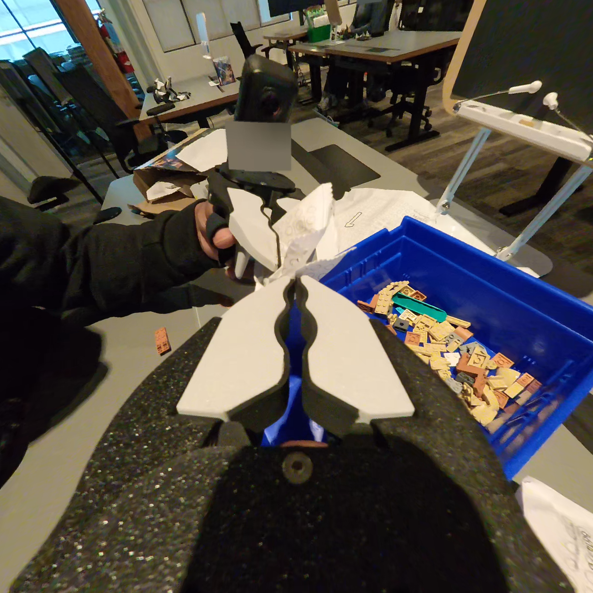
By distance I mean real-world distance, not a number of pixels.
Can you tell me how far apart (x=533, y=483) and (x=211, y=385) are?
25.6 centimetres

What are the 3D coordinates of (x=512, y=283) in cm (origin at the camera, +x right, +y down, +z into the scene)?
(20.3, -1.2, 23.4)

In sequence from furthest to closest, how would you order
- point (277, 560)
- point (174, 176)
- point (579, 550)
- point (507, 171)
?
point (507, 171)
point (174, 176)
point (579, 550)
point (277, 560)

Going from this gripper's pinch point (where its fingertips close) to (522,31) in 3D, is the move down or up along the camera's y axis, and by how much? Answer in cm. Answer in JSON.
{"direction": "up", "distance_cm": 28.5}

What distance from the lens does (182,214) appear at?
31.3 cm

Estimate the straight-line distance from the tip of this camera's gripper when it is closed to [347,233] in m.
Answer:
0.294

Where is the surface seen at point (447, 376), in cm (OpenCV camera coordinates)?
(16.2, 8.6, 26.8)

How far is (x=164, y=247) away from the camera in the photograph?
33.3 centimetres

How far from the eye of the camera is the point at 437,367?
27.6 centimetres

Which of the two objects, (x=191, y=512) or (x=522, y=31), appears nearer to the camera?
(x=191, y=512)

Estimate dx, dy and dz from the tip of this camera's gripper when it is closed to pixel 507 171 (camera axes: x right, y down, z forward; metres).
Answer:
(1.577, -0.921, 1.714)

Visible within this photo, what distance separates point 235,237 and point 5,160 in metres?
3.629

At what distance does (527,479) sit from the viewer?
18.6 cm

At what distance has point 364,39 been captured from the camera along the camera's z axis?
255.3cm

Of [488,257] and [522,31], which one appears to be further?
[522,31]

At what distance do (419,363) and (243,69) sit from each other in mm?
241

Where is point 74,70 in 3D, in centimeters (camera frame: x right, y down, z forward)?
(-157.4, -160.3, 176.7)

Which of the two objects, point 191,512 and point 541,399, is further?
point 541,399

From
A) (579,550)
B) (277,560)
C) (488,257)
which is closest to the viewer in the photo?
(277,560)

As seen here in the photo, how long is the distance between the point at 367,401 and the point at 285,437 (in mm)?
230

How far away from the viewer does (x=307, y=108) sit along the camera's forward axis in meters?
3.679

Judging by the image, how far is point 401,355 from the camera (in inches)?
3.17

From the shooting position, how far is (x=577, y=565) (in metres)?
0.154

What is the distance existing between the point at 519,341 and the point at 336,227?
0.945 feet

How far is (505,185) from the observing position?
1753 millimetres

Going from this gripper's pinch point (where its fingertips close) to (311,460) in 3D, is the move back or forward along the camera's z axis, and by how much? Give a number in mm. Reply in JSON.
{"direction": "back", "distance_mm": 93}

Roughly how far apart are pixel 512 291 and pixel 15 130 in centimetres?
447.8
